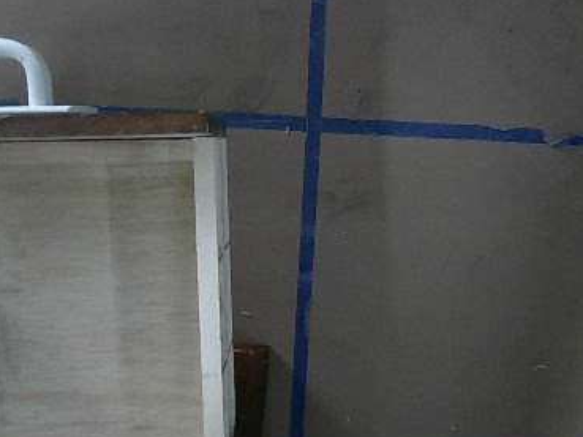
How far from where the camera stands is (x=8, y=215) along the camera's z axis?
377 mm

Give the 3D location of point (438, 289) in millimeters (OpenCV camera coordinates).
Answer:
(101, 49, 500)

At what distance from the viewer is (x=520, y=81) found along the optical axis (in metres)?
0.47

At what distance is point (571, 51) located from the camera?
468 mm

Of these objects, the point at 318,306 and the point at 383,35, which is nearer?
the point at 383,35

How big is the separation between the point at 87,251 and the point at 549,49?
0.31m

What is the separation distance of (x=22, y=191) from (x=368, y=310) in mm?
240

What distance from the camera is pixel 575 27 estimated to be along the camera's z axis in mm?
465

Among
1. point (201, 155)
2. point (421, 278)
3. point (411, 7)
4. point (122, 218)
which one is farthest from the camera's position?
point (421, 278)

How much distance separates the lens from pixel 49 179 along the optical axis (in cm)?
37.4

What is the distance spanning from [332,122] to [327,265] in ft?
0.32

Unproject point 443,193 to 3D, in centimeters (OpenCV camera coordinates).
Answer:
(10.1, -1.7, 48.7)

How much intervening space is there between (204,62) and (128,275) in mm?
163

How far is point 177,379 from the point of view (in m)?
0.38

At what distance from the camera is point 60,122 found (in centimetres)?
30.7

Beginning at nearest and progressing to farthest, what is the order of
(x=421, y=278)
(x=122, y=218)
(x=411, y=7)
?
(x=122, y=218), (x=411, y=7), (x=421, y=278)

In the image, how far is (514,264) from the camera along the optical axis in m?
0.50

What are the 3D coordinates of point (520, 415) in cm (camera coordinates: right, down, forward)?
(16.4, 14.2, 51.7)

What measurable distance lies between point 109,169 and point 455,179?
233mm

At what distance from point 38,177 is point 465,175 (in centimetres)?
26.6

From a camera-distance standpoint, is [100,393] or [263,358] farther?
[263,358]

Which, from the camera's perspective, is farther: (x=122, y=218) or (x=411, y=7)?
(x=411, y=7)

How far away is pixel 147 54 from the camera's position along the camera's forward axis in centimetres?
47.4
